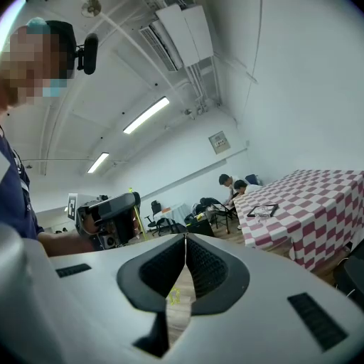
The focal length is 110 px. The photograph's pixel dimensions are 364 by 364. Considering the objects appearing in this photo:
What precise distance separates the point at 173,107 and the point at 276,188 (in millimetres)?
3008

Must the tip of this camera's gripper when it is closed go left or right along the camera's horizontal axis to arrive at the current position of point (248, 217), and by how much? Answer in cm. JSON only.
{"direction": "right", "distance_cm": 50.8}

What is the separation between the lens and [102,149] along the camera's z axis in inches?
122.62

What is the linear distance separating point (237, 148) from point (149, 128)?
2778 millimetres

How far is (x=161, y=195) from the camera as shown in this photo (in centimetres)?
388.9

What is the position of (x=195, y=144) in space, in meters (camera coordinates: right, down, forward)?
(0.425, -1.157, 3.198)

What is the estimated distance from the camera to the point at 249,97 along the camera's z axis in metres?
1.33

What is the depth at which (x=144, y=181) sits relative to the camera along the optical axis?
4014 millimetres

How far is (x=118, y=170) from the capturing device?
4.46 meters

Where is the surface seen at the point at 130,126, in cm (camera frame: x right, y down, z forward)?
(-115.9, -123.9, 212.0)

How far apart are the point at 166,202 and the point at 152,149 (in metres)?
2.03

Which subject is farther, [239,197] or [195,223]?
[195,223]

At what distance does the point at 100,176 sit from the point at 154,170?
277.4cm

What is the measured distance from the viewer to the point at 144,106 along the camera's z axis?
92.22 inches

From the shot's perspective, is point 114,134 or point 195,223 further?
point 114,134

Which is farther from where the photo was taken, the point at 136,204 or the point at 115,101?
the point at 115,101

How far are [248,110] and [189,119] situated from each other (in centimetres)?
195.6

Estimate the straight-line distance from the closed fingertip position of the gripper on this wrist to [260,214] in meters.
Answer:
0.66

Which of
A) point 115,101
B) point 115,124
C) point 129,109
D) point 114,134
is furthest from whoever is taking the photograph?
point 114,134

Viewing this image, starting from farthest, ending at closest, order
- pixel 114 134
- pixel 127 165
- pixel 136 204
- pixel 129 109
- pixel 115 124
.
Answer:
pixel 127 165 > pixel 114 134 > pixel 115 124 > pixel 129 109 > pixel 136 204

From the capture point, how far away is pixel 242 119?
213.7cm

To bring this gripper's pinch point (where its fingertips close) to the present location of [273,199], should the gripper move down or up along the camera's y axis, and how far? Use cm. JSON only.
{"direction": "down", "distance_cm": 10.4}

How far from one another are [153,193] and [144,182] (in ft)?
1.88

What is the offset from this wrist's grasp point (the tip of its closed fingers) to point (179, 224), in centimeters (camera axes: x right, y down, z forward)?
(-7.7, 121.2, 298.4)

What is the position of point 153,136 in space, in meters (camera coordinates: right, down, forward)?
(-1.022, -1.586, 3.564)

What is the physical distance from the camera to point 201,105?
260.3 centimetres

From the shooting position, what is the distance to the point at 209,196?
328.5 cm
